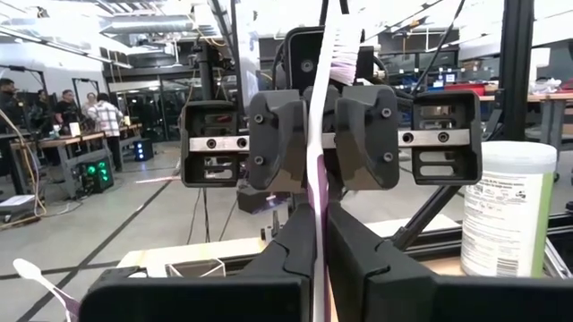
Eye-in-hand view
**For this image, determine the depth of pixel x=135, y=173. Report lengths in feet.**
16.3

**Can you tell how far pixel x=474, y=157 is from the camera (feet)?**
0.6

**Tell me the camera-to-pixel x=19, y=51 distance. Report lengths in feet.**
14.4

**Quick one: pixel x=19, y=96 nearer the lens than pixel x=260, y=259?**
No

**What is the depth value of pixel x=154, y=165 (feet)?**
16.9

